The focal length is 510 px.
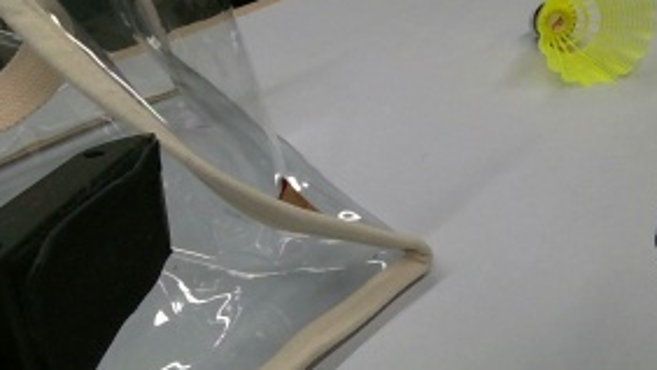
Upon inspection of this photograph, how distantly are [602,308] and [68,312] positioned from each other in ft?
0.47

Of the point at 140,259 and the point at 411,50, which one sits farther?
the point at 411,50

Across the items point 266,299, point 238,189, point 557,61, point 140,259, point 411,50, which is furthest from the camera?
point 411,50

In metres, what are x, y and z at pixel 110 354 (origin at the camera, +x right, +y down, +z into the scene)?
(-0.069, 0.054, 0.173)

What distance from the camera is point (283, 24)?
41.6 centimetres

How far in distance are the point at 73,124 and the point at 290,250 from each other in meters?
0.18

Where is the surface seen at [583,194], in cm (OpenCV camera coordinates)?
(10.1, 0.4, 19.2)

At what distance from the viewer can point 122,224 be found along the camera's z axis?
3.22 inches

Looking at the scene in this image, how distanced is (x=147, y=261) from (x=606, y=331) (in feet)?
0.42

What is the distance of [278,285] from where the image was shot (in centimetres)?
18.4

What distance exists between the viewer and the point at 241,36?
0.40 meters

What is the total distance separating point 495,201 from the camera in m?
0.20

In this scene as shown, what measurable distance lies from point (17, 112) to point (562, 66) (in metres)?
0.26

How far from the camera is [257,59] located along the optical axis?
1.188ft

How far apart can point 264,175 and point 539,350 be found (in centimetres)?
14.1

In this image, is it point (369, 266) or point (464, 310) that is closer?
point (464, 310)

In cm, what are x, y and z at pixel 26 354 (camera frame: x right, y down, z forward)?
(-3.6, 2.0, 6.5)

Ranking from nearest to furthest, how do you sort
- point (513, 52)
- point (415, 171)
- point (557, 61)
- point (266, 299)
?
point (266, 299), point (415, 171), point (557, 61), point (513, 52)

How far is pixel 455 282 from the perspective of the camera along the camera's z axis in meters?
0.17

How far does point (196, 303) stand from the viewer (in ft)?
0.60

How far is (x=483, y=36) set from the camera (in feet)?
1.10

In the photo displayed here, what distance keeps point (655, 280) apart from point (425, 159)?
10.5 centimetres

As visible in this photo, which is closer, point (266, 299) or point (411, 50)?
point (266, 299)
